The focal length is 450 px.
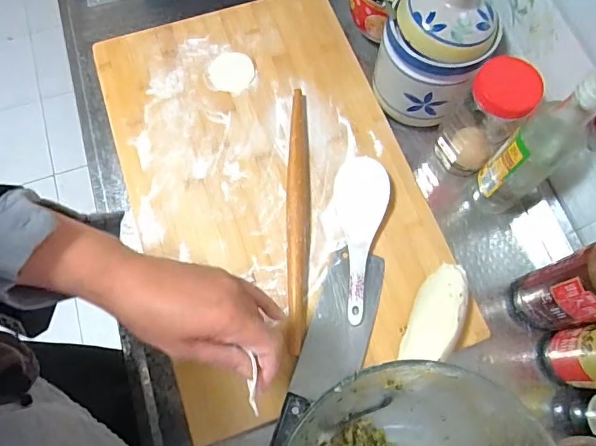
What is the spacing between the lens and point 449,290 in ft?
1.66

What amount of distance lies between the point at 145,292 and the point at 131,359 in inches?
10.64

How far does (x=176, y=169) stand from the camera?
59.3 centimetres

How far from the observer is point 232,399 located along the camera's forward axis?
0.51 metres

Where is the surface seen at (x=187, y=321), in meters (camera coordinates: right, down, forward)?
(-0.074, 0.066, 0.301)

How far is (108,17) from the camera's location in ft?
2.29

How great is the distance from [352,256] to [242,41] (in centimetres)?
36.4

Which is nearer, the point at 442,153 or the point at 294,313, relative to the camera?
the point at 294,313

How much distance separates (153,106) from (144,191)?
4.97 inches

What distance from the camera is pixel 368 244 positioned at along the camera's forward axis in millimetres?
544

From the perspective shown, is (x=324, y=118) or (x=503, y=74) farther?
(x=324, y=118)

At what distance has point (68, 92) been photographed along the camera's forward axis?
1737mm

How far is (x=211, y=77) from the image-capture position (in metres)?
0.64

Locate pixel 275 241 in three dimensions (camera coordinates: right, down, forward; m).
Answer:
(-0.028, 0.024, 0.565)

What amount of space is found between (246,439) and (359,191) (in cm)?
31.5

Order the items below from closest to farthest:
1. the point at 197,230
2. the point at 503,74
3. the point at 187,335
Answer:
the point at 187,335 < the point at 503,74 < the point at 197,230

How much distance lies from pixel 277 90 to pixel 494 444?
19.85 inches

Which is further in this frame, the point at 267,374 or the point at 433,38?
the point at 433,38

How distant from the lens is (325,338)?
1.688 feet

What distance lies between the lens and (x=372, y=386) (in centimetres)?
44.6

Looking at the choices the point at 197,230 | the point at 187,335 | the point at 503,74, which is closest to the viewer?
the point at 187,335

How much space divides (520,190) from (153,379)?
1.582 feet

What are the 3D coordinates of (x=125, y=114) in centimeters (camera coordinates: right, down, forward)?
(-23.7, -14.9, 61.8)
